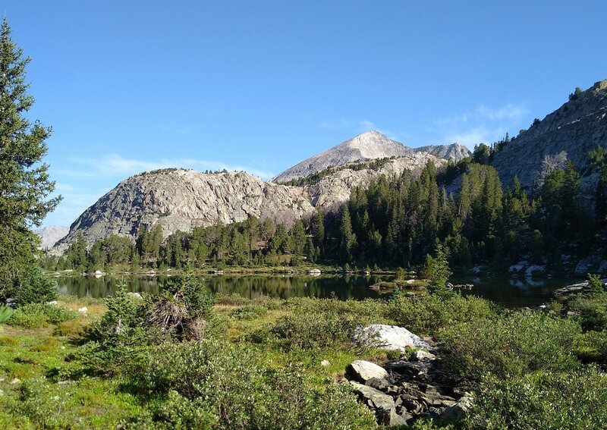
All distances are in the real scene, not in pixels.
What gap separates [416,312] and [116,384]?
20833 mm

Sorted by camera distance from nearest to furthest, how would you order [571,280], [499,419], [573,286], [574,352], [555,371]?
1. [499,419]
2. [555,371]
3. [574,352]
4. [573,286]
5. [571,280]

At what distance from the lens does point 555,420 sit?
788cm

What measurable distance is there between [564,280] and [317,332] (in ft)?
243

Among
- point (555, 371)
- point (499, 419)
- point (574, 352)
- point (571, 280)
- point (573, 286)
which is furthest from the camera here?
point (571, 280)

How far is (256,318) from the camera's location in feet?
98.0

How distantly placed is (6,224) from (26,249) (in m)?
1.90

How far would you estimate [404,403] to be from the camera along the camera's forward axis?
44.5 ft

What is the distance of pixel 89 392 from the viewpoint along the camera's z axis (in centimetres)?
1154

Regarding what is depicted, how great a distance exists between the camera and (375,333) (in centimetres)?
2077

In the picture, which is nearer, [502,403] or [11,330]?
[502,403]

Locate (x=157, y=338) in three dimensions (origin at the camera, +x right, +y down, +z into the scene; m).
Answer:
(-6.52, 5.52, 17.38)

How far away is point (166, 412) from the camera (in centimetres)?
916

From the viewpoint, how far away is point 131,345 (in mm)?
14320

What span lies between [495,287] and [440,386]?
60.9 m

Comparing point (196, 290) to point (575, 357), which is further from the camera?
point (196, 290)

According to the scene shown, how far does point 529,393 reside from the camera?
28.4 feet

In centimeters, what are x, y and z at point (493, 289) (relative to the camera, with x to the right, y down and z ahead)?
(3254, 1273, 6669)

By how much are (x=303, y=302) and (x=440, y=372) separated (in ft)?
64.3

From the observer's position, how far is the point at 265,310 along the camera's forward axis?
3331cm

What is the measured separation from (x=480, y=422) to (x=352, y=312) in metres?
21.1

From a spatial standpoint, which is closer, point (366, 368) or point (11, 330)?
point (366, 368)

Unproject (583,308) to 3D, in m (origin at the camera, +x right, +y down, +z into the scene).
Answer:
(22.95, 7.66, 31.97)
